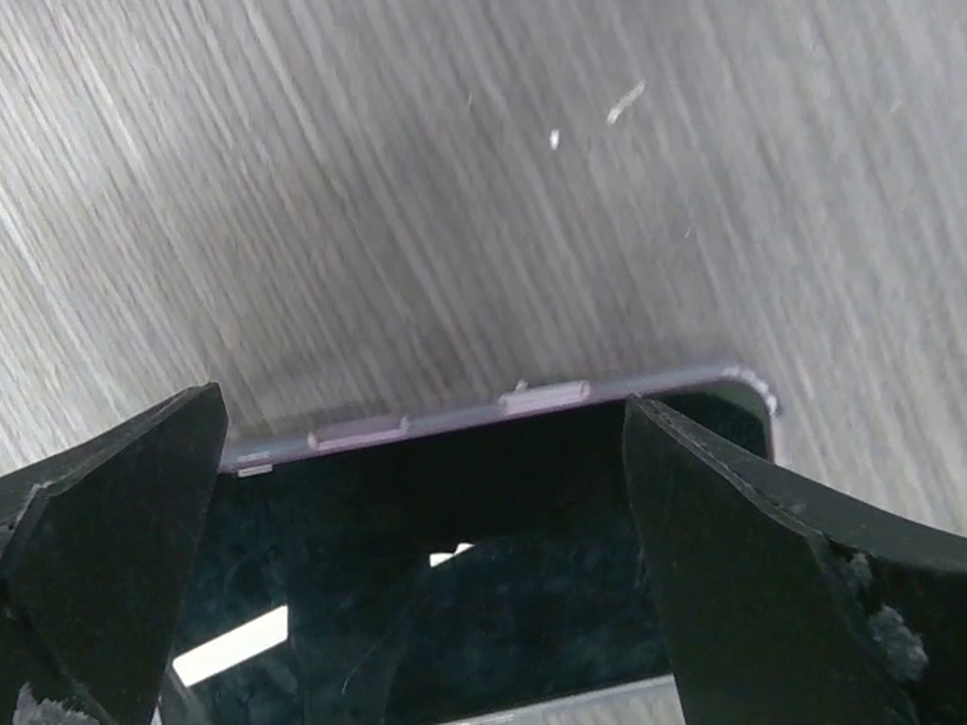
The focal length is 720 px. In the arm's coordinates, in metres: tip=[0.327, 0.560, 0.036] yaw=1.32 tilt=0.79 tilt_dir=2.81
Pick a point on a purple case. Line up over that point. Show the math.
Purple case: at (456, 558)
Where the gripper would land: (414, 395)
Offset right in the picture ≈ 0.009 m
Offset up in the picture ≈ -0.036 m
Picture right, in the arm's axes = (cos(yaw), sin(yaw)) = (cos(1.32), sin(1.32)) = (0.248, 0.969)
Picture up, in the arm's axes = (-sin(yaw), cos(yaw)) = (-0.969, 0.248)
Move = offset right × picture right + offset up × picture up = 0.009 × (0.248, 0.969) + (-0.036) × (-0.969, 0.248) = (0.037, 0.000) m
Target = tip + move = (0.327, 0.560) + (0.037, 0.000) = (0.364, 0.560) m
Length of the move = √(0.037² + 0.000²) = 0.037 m
Lined up before the move (within 0.02 m)? 0.037 ≥ 0.02, so no
